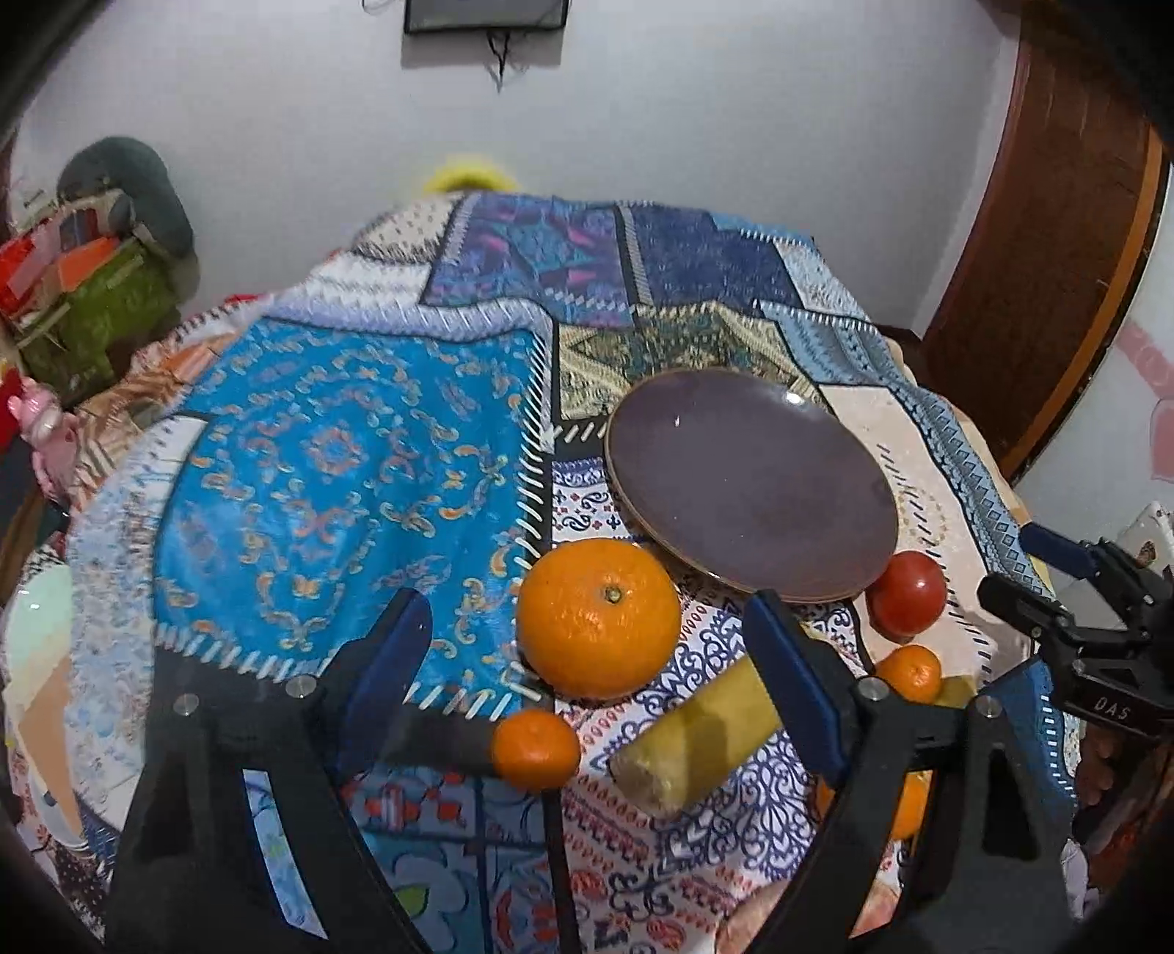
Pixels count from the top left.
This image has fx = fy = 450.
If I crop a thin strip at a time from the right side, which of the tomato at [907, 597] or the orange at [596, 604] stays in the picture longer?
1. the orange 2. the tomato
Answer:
1. the orange
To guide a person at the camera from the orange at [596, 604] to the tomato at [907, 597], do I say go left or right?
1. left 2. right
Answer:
2. right
